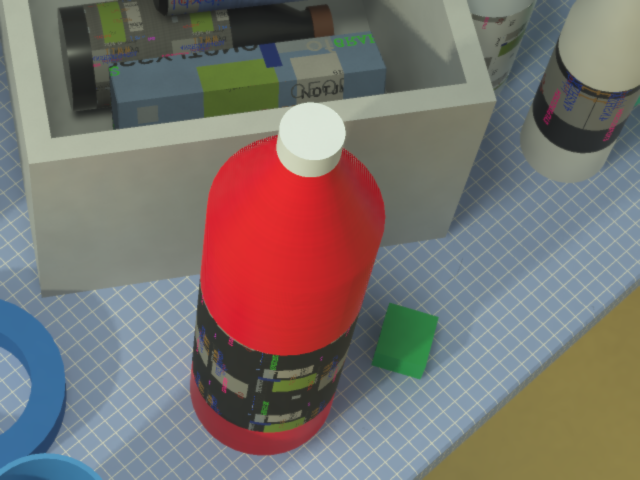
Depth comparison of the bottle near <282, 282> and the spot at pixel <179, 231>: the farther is the spot at pixel <179, 231>.
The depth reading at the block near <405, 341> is 105 cm.
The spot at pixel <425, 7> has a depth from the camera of 103 cm.
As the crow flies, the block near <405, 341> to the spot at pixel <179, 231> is 15 cm.
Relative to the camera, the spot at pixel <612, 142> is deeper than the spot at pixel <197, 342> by 15 cm.
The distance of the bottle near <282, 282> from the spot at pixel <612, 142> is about 36 cm.
